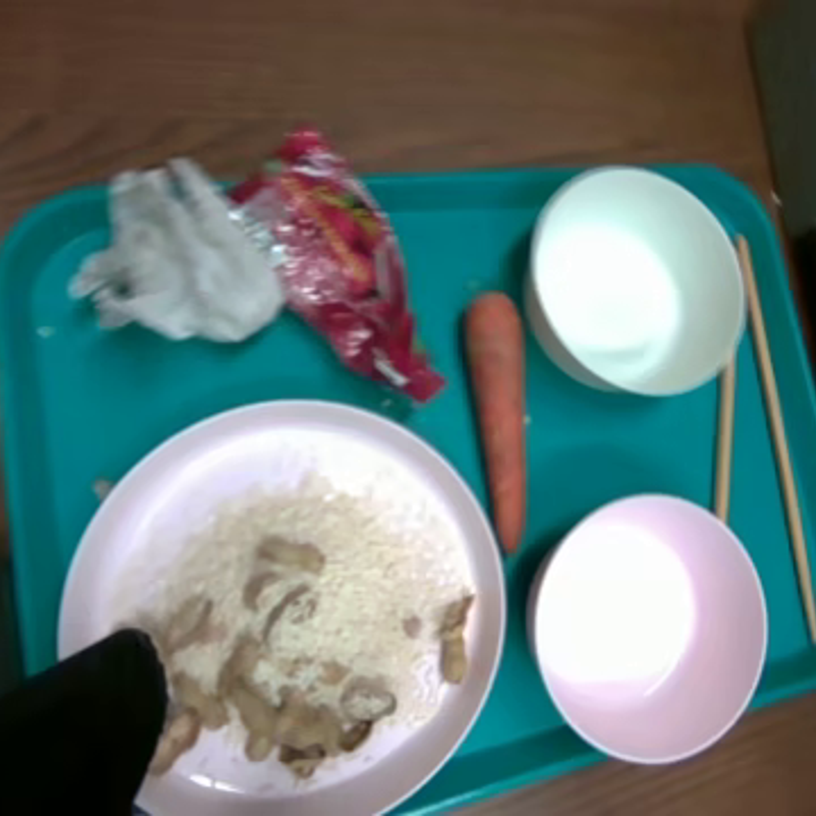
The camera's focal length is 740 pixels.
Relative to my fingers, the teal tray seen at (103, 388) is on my left.
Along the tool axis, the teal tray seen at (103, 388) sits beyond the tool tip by 23.0 cm.
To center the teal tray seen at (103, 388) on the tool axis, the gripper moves 17.9 cm to the left and 6.4 cm down.
